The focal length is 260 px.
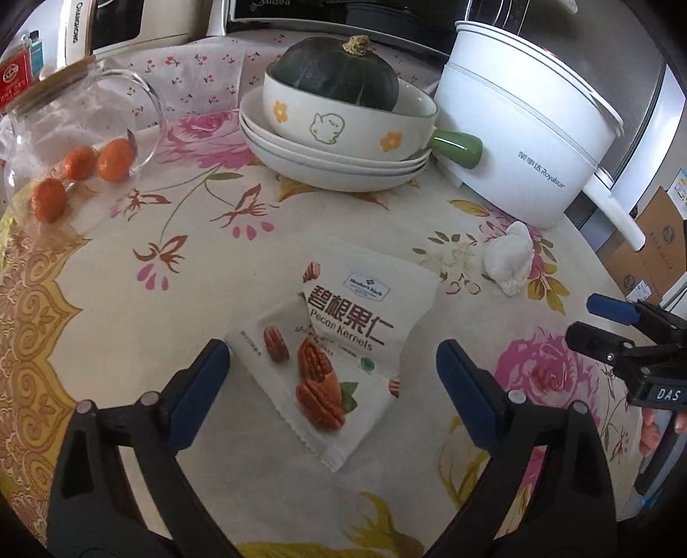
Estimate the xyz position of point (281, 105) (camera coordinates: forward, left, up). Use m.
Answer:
(0.152, 0.034, 0.111)

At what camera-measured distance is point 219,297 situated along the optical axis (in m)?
0.131

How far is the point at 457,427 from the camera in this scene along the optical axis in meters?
0.110

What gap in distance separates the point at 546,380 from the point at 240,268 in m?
0.223

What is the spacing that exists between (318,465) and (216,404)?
0.053m

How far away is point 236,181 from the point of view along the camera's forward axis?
0.619ft

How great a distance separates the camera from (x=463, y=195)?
24.1 cm

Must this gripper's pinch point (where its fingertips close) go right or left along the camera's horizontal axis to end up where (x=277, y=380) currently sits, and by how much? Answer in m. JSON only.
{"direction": "left", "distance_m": 0.024}

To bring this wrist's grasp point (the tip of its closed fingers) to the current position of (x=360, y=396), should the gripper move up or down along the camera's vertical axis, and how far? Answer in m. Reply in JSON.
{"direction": "down", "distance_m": 0.022}

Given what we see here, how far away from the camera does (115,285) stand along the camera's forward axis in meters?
0.119

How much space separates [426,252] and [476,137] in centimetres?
11.1

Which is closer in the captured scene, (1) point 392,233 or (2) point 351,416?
(2) point 351,416

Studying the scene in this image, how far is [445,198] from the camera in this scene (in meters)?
0.229

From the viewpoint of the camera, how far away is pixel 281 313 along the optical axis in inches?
4.65

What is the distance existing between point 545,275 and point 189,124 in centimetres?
40.7

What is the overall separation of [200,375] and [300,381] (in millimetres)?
43

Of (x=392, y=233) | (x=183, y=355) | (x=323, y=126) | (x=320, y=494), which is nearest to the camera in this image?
(x=320, y=494)

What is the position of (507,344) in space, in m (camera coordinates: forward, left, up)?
(0.145, -0.119, -0.050)

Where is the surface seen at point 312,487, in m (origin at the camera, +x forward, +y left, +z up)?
(0.085, 0.008, -0.094)

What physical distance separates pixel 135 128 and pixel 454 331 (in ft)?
1.242

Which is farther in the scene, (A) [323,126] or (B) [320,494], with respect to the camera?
(A) [323,126]

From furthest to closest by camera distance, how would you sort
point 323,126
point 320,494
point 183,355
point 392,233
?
point 392,233
point 323,126
point 183,355
point 320,494

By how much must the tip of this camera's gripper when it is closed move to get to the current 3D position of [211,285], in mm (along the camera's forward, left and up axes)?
(4, 66, 26)

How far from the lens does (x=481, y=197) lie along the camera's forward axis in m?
0.251

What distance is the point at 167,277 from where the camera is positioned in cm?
13.1

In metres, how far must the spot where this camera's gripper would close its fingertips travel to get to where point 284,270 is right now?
0.048

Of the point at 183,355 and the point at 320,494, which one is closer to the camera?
the point at 320,494
